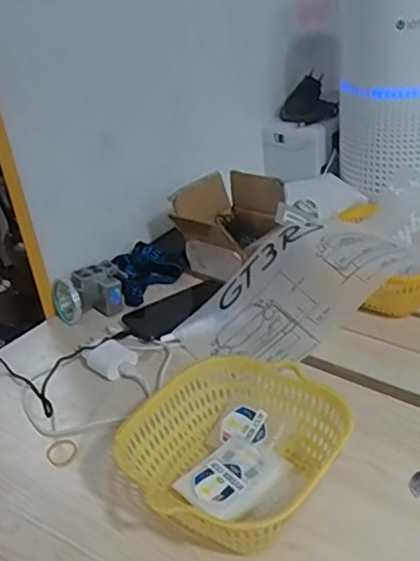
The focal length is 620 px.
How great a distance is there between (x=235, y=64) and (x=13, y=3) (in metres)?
0.456

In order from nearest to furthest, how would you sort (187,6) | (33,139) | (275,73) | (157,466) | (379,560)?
(379,560) → (157,466) → (33,139) → (187,6) → (275,73)

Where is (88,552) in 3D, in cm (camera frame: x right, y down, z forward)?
(-9.7, 21.8, 48.4)

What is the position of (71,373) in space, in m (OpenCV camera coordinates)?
(-0.154, 0.104, 0.680)

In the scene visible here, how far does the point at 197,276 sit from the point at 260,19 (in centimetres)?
49.6

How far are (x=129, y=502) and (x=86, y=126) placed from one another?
505 millimetres

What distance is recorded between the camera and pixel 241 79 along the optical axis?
1073 millimetres

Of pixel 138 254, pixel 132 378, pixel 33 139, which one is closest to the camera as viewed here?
pixel 132 378

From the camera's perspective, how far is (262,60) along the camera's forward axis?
1.093 meters

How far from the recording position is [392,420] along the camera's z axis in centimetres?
57.2

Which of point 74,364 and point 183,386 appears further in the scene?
point 74,364

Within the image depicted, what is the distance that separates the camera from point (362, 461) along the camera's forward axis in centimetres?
53.2

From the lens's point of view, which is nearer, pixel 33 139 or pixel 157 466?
pixel 157 466

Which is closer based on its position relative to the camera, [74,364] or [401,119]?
[74,364]

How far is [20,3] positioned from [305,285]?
44.8 cm

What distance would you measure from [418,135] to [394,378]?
1.521 ft

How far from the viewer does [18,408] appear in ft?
2.124

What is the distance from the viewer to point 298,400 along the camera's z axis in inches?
21.56

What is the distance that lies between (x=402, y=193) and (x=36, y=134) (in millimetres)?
476

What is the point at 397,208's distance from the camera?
0.820m

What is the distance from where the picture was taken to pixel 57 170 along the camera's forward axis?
0.802 meters

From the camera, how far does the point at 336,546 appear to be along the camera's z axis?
47.5 centimetres

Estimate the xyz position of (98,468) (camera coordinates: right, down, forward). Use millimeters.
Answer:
(-104, 175, 565)
